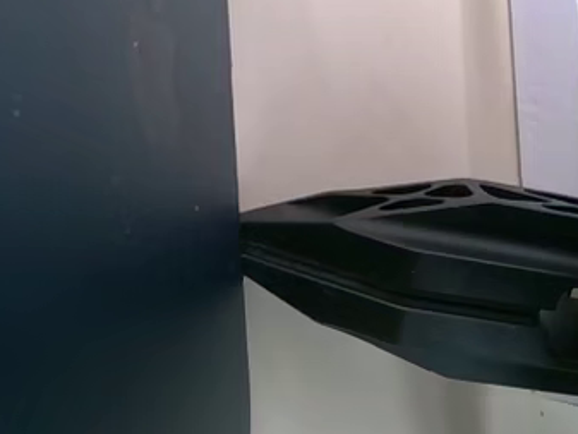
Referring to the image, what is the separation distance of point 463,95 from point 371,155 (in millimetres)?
40

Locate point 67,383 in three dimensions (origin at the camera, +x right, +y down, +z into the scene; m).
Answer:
(-0.022, 0.016, 0.069)

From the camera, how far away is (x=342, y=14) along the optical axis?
158 millimetres

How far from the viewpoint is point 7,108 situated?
5.8cm

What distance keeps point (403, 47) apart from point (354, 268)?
0.268 feet

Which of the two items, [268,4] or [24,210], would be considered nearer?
[24,210]

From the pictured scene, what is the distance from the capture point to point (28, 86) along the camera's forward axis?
6.1cm

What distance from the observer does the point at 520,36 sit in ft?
0.611

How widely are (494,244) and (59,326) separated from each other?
0.234 feet

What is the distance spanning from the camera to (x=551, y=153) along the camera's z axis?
0.179 meters

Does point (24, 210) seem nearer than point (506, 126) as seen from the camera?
Yes

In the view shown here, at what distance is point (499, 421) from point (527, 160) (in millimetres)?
70

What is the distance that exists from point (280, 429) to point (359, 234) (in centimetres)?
5.1

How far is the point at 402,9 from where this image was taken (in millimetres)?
171

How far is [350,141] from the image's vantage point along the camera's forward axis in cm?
15.6

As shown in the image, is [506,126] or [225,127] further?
[506,126]

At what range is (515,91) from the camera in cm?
19.0

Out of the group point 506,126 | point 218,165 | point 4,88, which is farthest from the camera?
point 506,126

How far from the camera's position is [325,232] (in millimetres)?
112

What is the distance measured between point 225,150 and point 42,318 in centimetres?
5.8

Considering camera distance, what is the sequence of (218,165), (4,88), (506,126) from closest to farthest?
(4,88), (218,165), (506,126)

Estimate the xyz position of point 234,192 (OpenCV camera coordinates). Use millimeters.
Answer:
(-10, -4, 121)

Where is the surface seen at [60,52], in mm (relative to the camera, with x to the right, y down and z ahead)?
(-22, -16, 66)
